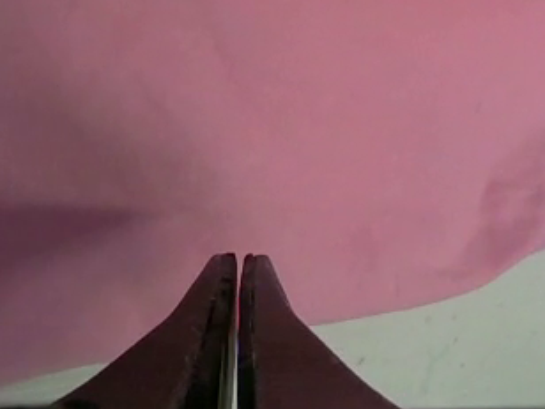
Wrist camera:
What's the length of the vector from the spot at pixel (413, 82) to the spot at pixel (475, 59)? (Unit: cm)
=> 3.0
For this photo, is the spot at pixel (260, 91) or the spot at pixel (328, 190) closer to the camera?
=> spot at pixel (260, 91)
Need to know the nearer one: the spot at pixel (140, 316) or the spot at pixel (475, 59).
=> spot at pixel (140, 316)
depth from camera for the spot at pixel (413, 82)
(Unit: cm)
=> 21.3
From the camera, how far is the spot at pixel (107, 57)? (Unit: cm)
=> 14.9
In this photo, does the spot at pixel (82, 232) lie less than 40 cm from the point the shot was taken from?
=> Yes.
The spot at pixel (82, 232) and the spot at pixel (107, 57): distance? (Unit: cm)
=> 4.2
